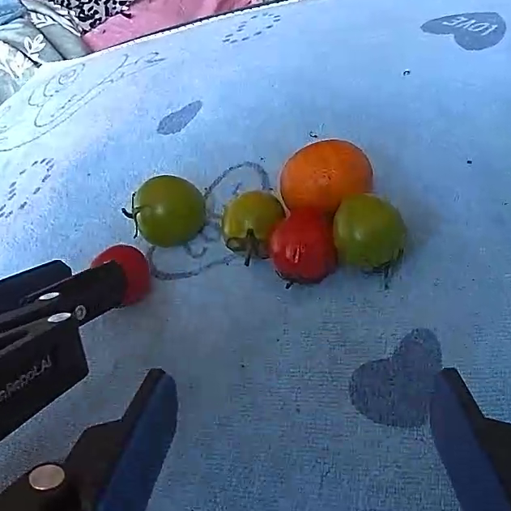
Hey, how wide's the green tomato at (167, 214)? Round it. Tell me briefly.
About 4 cm across.
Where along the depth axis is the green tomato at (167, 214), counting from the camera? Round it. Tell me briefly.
The green tomato at (167, 214) sits about 22 cm away.
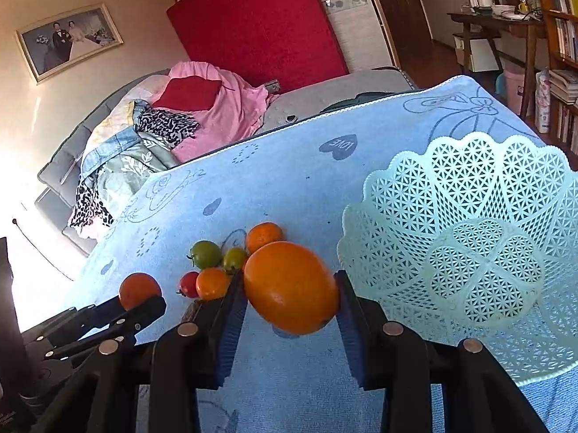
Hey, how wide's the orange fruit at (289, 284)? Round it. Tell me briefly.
About 4 cm across.
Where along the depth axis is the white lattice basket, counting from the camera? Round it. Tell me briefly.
The white lattice basket sits about 18 cm away.
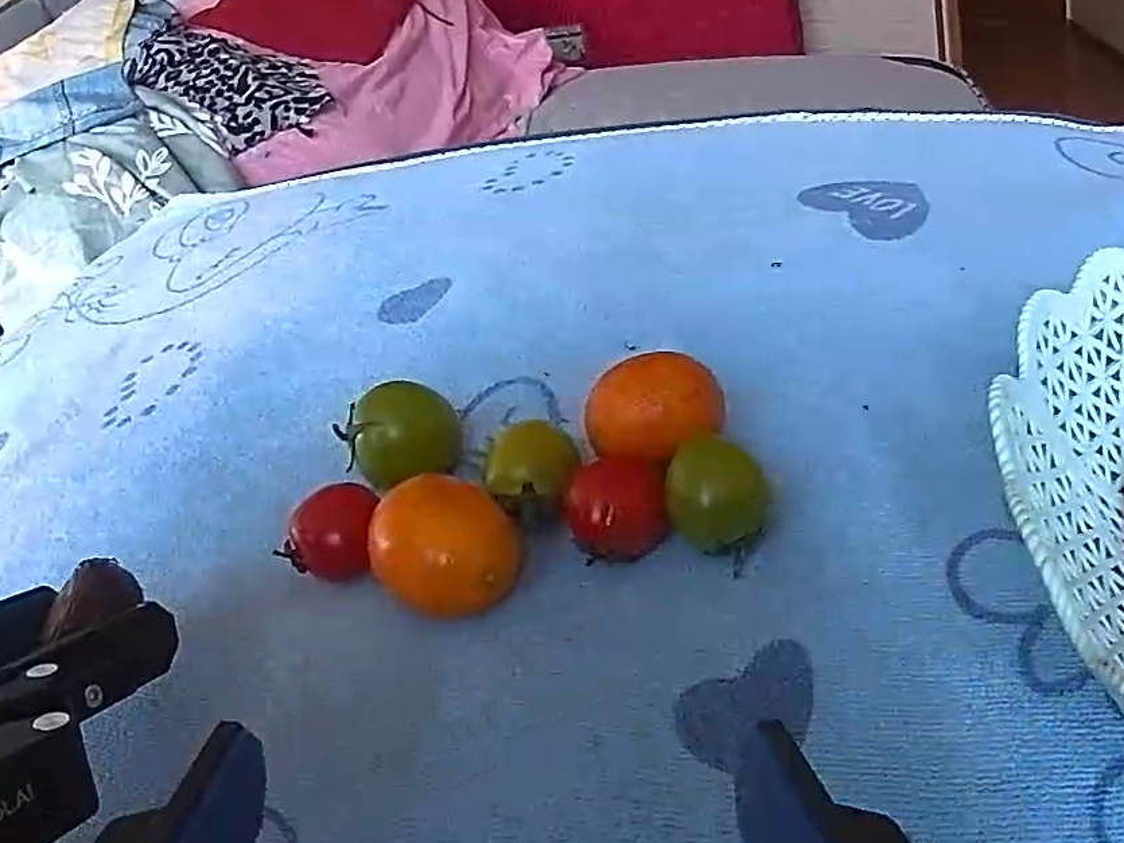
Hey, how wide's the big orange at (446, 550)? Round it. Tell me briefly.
About 4 cm across.
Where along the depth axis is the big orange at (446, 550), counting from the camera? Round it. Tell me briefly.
The big orange at (446, 550) sits about 21 cm away.
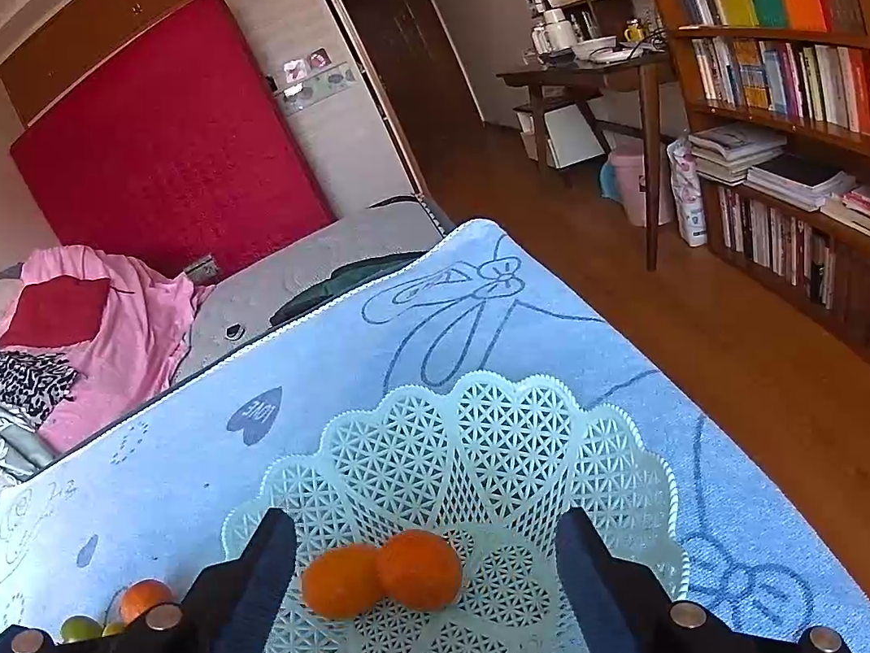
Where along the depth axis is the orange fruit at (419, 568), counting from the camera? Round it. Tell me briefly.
The orange fruit at (419, 568) sits about 21 cm away.
